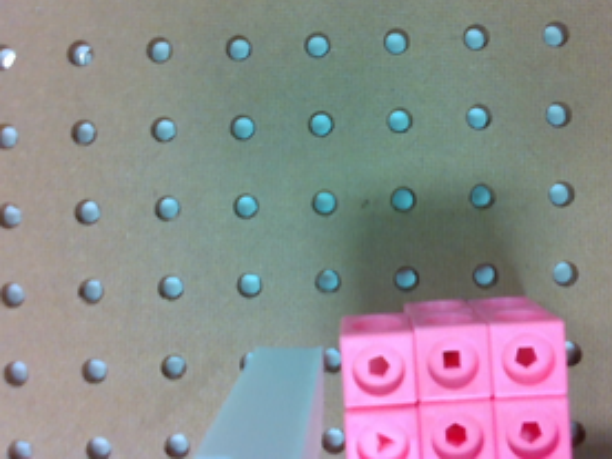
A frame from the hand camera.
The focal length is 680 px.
How wide is the pink block at x=375, y=342, for grasping purposes, in centimetres? about 1.8 cm
From this vantage point, how far off is the pink block at x=375, y=342, in centimetres? about 17.4 cm
